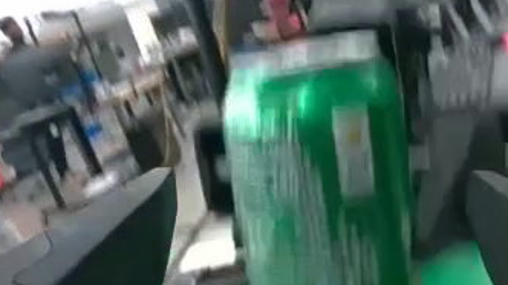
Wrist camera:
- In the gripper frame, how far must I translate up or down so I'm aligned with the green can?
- 1.3cm up.
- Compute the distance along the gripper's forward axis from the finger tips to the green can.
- Around 1.9cm.
